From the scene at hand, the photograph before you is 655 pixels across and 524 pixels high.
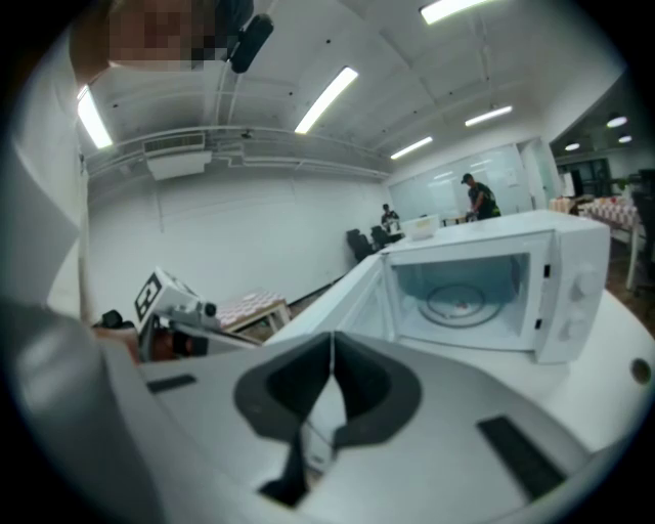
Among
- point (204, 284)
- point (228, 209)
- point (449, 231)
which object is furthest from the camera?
point (228, 209)

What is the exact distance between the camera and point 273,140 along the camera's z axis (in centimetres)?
249.5

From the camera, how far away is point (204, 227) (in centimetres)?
217.6

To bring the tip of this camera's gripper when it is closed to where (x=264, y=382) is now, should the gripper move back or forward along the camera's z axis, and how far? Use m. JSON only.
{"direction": "back", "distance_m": 0.056}

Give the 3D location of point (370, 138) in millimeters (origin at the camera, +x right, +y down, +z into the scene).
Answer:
(1260, -3787, 4110)

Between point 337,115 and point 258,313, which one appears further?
point 337,115

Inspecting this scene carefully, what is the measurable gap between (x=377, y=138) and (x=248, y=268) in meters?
5.243

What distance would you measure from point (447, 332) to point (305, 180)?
3868mm

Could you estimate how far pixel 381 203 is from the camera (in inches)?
203.37

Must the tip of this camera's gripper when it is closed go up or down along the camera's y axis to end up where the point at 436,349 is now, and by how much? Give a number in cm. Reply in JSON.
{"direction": "down", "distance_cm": 16.7}

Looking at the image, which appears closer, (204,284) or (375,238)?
(204,284)

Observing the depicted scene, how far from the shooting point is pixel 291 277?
3050 millimetres

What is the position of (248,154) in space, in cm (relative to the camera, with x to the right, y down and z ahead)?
(-161.5, -201.4, 244.8)

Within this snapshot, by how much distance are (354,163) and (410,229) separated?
478.4 centimetres

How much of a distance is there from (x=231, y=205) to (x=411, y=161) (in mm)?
5534

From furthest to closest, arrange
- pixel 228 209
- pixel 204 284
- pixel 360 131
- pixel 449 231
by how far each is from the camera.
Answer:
pixel 360 131, pixel 228 209, pixel 204 284, pixel 449 231

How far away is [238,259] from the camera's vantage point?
2500mm

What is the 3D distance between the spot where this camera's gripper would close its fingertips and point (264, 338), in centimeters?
245.3

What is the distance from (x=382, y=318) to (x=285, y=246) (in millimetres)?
2920

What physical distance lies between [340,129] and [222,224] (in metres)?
3.664

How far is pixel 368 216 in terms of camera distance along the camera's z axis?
4.655 meters

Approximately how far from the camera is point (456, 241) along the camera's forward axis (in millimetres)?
236

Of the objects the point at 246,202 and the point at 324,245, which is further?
the point at 324,245

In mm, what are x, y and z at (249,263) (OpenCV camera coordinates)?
(-1492, 108, 2602)

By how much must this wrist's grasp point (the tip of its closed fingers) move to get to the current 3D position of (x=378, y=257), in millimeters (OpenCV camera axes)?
(112, -53, 231)

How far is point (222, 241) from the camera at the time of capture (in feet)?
7.724

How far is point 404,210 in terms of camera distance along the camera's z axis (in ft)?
16.860
